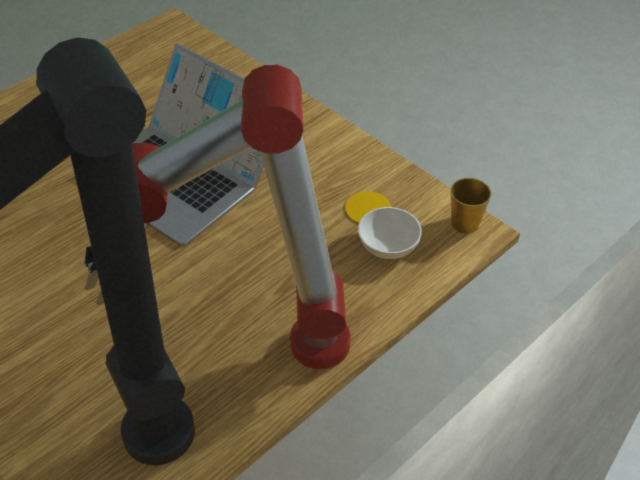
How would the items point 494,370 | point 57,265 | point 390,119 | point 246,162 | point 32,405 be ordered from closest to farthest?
point 494,370, point 32,405, point 57,265, point 246,162, point 390,119

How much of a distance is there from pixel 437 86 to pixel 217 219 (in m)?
1.817

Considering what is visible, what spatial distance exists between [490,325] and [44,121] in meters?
1.929

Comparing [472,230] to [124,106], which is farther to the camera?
[472,230]

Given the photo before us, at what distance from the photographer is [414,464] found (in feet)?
2.841

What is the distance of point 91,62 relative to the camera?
0.957m

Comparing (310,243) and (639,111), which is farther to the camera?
(639,111)

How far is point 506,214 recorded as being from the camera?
2976mm

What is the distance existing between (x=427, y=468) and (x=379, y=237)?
3.114 feet

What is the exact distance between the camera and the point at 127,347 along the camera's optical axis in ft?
4.175

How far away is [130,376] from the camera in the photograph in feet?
4.356

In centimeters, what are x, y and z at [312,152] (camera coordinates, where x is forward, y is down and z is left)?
(201.0, -20.0, 1.7)

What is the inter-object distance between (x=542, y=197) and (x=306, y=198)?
1.882 m

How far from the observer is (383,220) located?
6.018 ft

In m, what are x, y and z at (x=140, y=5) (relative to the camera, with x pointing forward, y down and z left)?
(3.818, -1.018, 0.779)

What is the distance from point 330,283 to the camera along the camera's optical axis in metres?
1.486

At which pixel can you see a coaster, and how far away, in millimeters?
(364, 204), 1892 millimeters

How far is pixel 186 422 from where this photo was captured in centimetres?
149.2
